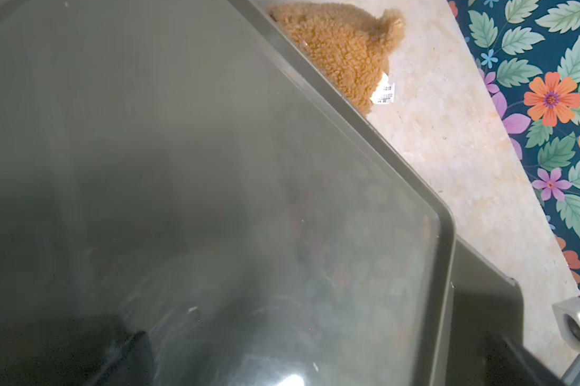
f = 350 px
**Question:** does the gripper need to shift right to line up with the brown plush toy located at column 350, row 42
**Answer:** Yes

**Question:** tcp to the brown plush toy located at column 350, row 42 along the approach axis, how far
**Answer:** 249 millimetres

